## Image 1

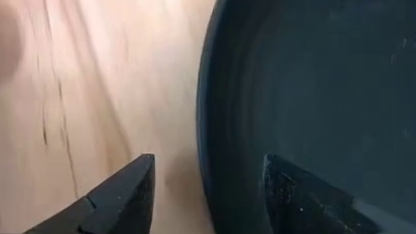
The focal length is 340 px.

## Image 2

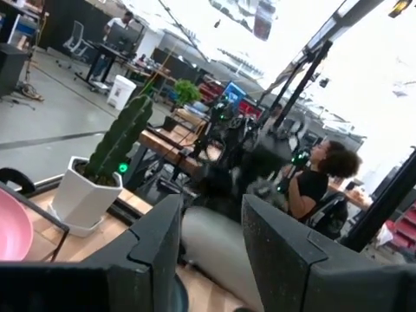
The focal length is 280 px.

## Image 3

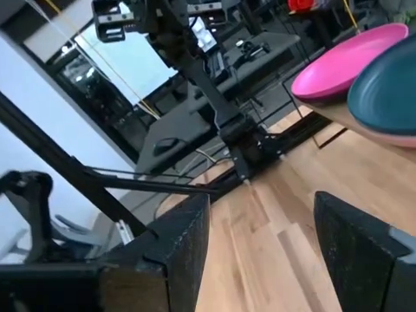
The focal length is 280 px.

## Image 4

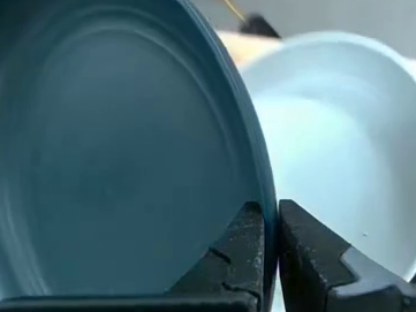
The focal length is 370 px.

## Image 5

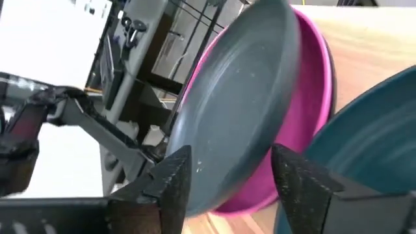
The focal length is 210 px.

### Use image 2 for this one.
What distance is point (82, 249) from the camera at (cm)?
61.2

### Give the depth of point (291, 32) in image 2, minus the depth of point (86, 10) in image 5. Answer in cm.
227.2

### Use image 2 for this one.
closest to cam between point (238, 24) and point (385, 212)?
point (385, 212)

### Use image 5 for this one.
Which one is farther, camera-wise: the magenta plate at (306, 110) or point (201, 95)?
point (201, 95)

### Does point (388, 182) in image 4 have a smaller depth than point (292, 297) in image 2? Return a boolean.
False

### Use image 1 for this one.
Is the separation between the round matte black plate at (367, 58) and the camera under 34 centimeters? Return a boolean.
True

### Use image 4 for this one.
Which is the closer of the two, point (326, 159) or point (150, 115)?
point (150, 115)

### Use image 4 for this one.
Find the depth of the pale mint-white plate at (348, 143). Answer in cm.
22.0

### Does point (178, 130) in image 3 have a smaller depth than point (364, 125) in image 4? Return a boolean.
False

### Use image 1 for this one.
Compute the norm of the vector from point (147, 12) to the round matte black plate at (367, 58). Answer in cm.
9.2

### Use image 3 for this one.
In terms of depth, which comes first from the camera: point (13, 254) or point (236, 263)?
point (236, 263)

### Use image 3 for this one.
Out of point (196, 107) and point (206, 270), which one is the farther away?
point (196, 107)

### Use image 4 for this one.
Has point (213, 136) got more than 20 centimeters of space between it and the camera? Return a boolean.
False

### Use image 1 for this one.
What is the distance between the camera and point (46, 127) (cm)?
10.9

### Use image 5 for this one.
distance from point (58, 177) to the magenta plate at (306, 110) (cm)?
302.3

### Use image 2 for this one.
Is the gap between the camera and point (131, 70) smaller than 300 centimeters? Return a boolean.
False

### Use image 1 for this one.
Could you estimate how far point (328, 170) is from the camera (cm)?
13.6

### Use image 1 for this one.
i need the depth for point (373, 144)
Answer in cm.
14.2

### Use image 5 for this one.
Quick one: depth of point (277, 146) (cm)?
10.1

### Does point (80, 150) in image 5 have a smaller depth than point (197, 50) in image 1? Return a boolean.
False

